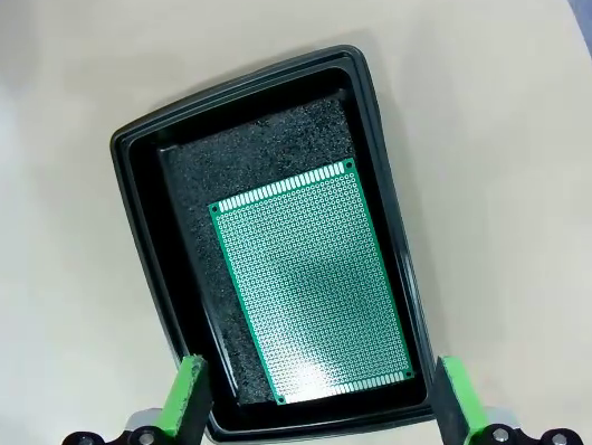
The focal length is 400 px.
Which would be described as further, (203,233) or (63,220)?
(63,220)

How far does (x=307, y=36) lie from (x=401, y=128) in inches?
2.80

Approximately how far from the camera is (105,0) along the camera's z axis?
224 mm

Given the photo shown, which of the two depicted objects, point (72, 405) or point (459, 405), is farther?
point (72, 405)

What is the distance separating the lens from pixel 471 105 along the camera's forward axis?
19.0 cm

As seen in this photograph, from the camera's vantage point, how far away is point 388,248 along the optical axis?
0.196 meters

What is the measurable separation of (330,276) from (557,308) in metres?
0.134

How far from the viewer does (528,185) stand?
18.8 centimetres

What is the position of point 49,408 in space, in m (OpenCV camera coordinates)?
(-0.228, 0.165, 0.290)

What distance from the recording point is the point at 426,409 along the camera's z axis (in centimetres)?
18.9

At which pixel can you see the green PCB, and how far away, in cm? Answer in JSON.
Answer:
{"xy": [311, 283], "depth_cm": 20.7}

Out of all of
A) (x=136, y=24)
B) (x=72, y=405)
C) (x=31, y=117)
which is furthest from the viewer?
(x=72, y=405)

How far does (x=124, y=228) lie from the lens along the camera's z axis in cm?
24.1

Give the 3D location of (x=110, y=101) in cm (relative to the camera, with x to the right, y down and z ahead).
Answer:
(-12.0, -7.9, 23.2)

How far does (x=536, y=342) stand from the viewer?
0.197 m

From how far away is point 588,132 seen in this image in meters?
0.176

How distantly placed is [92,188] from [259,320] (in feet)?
0.465

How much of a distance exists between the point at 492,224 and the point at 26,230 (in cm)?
32.1

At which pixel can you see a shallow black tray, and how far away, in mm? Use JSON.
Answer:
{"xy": [148, 236], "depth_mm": 208}
